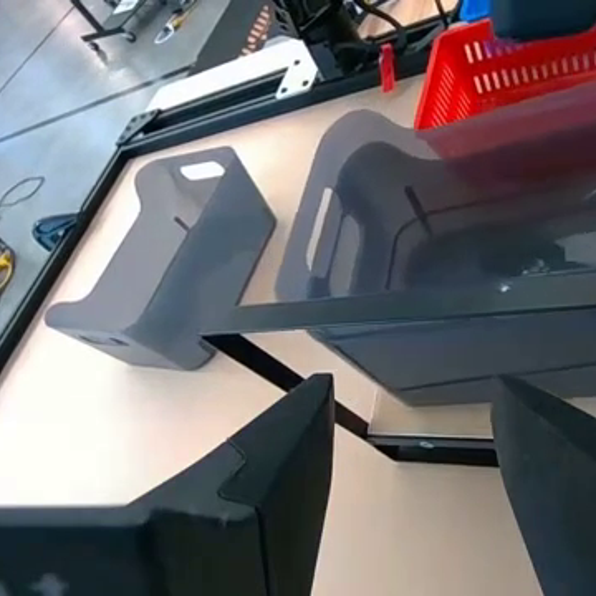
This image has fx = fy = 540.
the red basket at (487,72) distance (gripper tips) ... 34 cm.
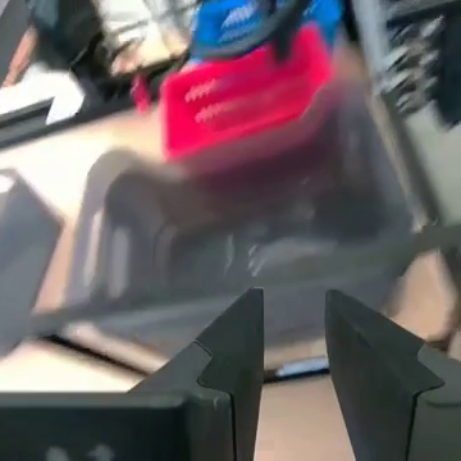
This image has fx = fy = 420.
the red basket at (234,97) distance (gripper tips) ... 31 cm.
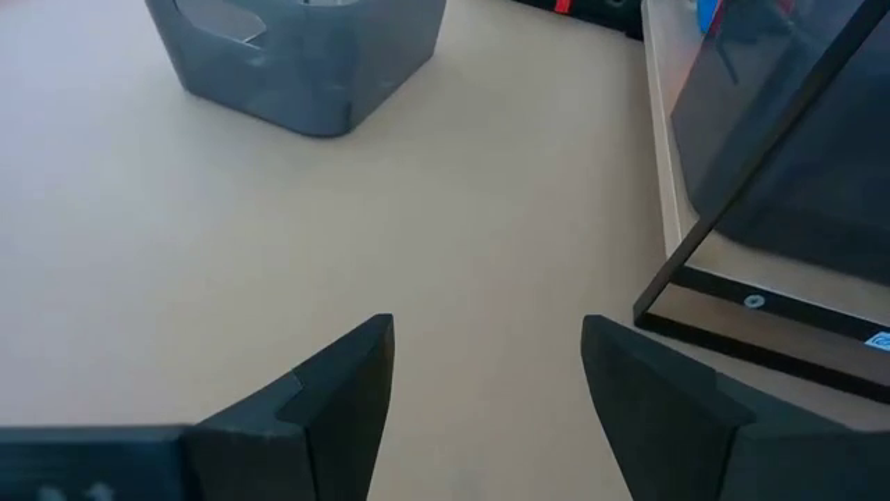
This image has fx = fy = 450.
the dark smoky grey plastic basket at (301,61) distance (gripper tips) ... 20 cm.
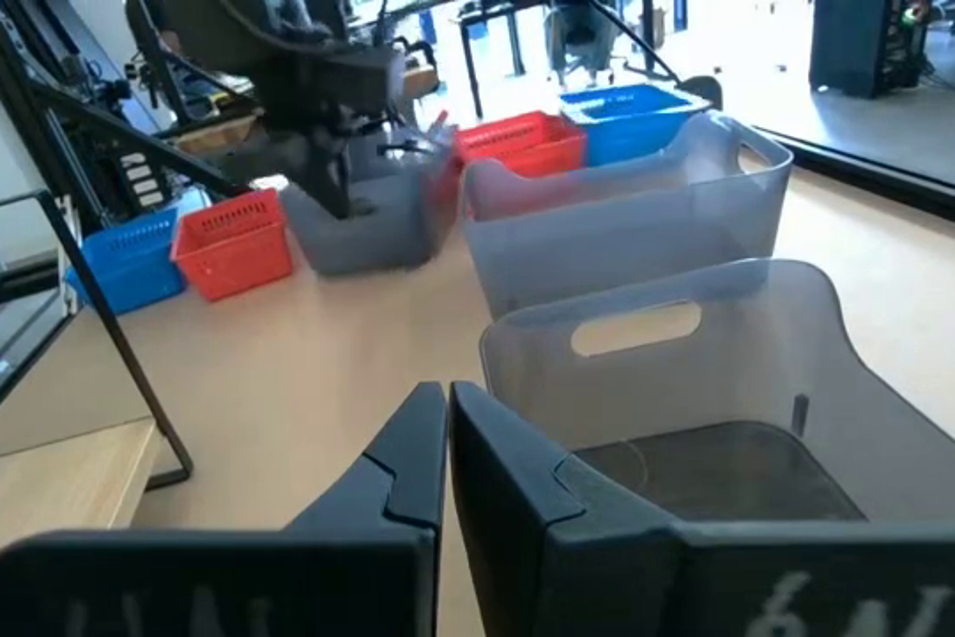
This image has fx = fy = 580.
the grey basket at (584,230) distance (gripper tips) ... 28 cm.
